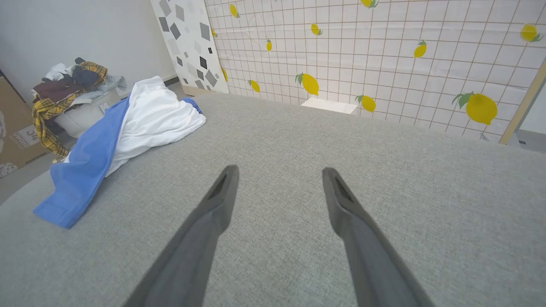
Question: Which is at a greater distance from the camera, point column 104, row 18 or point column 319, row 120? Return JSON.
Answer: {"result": "point column 104, row 18"}

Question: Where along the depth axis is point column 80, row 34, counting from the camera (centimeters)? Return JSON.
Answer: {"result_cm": 136.4}

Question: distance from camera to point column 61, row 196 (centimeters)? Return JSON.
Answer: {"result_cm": 27.0}

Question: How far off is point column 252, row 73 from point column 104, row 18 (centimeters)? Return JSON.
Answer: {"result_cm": 127.1}

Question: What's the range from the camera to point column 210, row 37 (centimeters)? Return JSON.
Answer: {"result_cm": 112.3}

